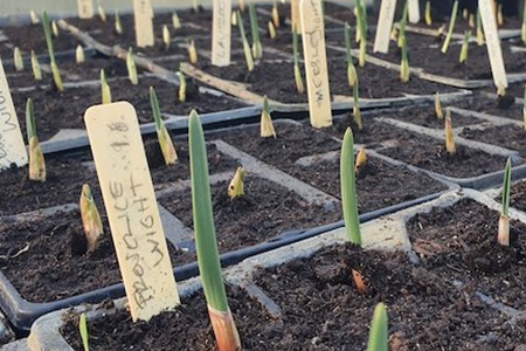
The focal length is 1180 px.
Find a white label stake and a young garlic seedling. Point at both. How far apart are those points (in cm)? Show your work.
White label stake: at (131, 210), depth: about 45.9 cm
Young garlic seedling: at (208, 246), depth: about 43.6 cm
Difference across the image: about 3.5 cm
Depth difference = 45.9 - 43.6 = 2.3 cm
Straight-line distance = sqrt(difference across the image^2 + depth difference^2) = sqrt(3.5^2 + 2.3^2) = 4.2 cm
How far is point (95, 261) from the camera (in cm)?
55.7
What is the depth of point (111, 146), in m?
0.45
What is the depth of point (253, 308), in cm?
50.4
